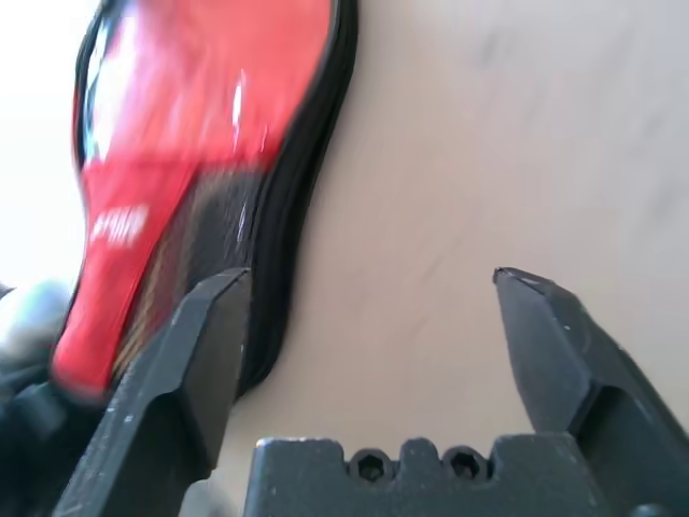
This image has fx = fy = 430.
(1) The point at (434, 385) — depth?
Solution: 0.163 meters.
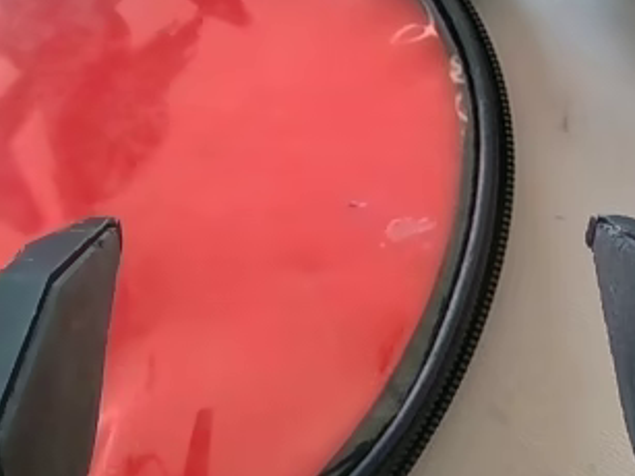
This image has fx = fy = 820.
(2) The point at (363, 474) — depth?
Solution: 0.153 meters.
